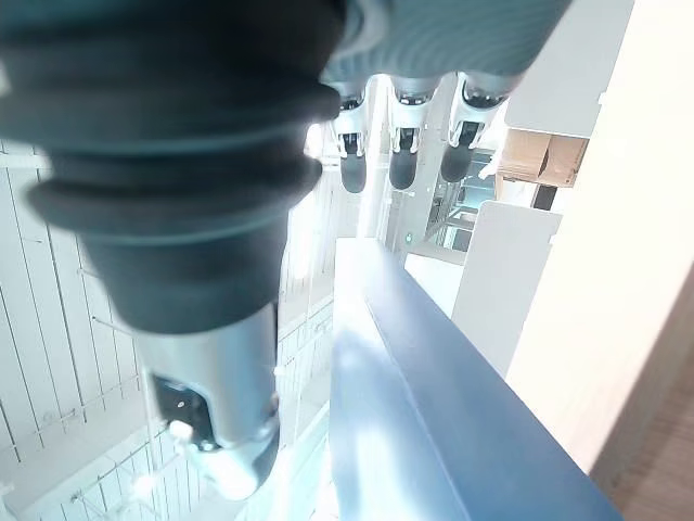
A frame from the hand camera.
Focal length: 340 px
closer one? the spot at pixel (x=542, y=378) / the spot at pixel (x=73, y=84)
The spot at pixel (x=73, y=84)

closer one? the spot at pixel (x=591, y=242) / the spot at pixel (x=283, y=18)
The spot at pixel (x=283, y=18)

closer one? the spot at pixel (x=166, y=401) / the spot at pixel (x=614, y=266)
The spot at pixel (x=166, y=401)

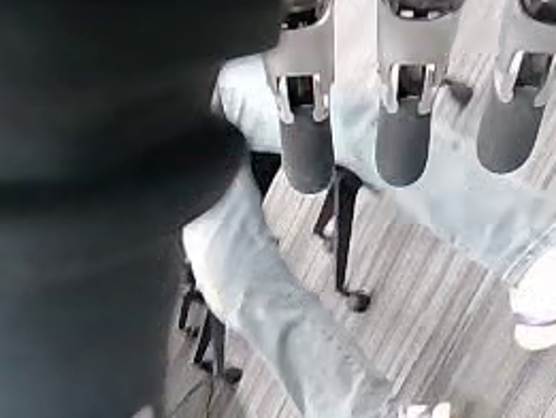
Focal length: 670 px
closer one? the spot at pixel (x=77, y=291) / the spot at pixel (x=207, y=250)
The spot at pixel (x=77, y=291)

closer one? the spot at pixel (x=429, y=372) / the spot at pixel (x=71, y=331)
The spot at pixel (x=71, y=331)

closer one? the spot at pixel (x=303, y=169) / the spot at pixel (x=407, y=73)
The spot at pixel (x=407, y=73)

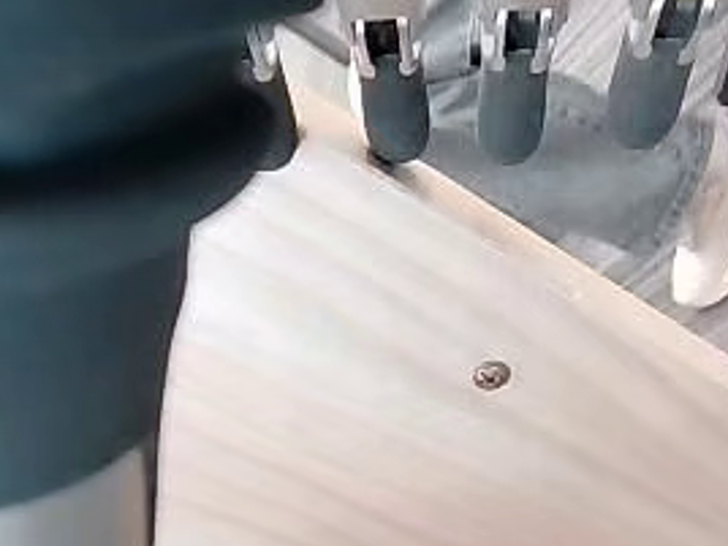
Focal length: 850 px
closer one? the spot at pixel (x=262, y=158) / the spot at pixel (x=370, y=362)
The spot at pixel (x=262, y=158)

closer one? the spot at pixel (x=479, y=531) / the spot at pixel (x=359, y=338)
The spot at pixel (x=359, y=338)

closer one? the spot at pixel (x=302, y=275) / the spot at pixel (x=642, y=533)
The spot at pixel (x=302, y=275)

